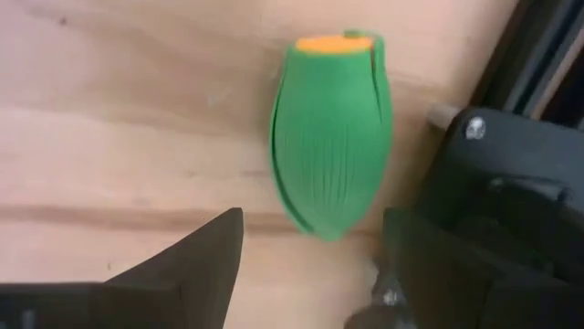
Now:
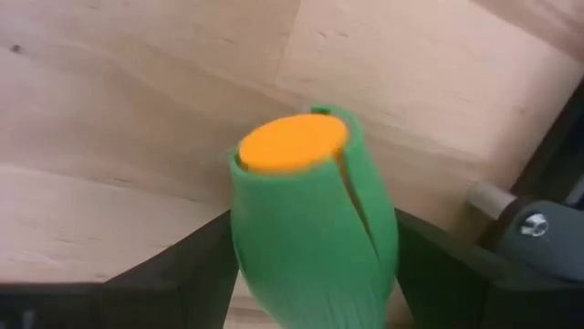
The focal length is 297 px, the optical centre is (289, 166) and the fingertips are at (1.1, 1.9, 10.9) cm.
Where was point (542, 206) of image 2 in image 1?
[479, 112]
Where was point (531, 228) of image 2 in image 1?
[473, 131]
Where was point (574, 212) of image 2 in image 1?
[507, 115]
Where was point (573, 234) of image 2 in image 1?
[509, 136]
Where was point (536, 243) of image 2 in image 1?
[478, 147]
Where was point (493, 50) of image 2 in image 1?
out of view
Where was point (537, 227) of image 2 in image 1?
[477, 130]
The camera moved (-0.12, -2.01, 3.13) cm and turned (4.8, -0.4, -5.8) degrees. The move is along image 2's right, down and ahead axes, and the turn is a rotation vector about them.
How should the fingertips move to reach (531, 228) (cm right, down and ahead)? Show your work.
In image 1: (473, 131)
Lens distortion: small
Without the rotation = (473, 131) rotated by (-4.8, 0.4, 5.8) degrees = (477, 175)
Disparity in x = 477 - 531 = -54 px
Pixels from centre = 477 - 289 = 188 px
Depth = (focal length × move right - pixels from centre × move ahead) / disparity = (297 × (-0.12) - 188 × 3.13) / (-54) = (-35.64 - 588.44) / (-54) = -624.08 / (-54) = 11.6 cm
Right of the camera = (x - centre x) × depth / focal length = (531 - 289) × 11.6 / 297 = 9.5 cm
Down from the camera = (y - centre y) × depth / focal length = (228 - 166) × 11.6 / 297 = 2.4 cm
Offset = (right, down, depth) - fingertips = (9.5, 2.4, 11.6) - (1.1, 1.9, 10.9) = (8.4, 0.5, 0.7) cm
Is that point where the fingertips would close? no
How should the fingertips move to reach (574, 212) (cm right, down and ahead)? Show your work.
In image 1: (507, 115)
Lens distortion: small
Without the rotation = (507, 115) rotated by (-4.8, 0.4, 5.8) degrees = (511, 162)
Disparity in x = 511 - 574 = -63 px
Pixels from centre = 511 - 289 = 222 px
Depth = (focal length × move right - pixels from centre × move ahead) / disparity = (297 × (-0.12) - 222 × 3.13) / (-63) = (-35.64 - 694.86) / (-63) = -730.5 / (-63) = 11.6 cm
Right of the camera ≈ 11.3 cm
Down from the camera ≈ 1.8 cm
Offset = (right, down, depth) - fingertips = (11.3, 1.8, 11.6) - (1.1, 1.9, 10.9) = (10.2, -0.1, 0.7) cm
Is that point where the fingertips would close? no
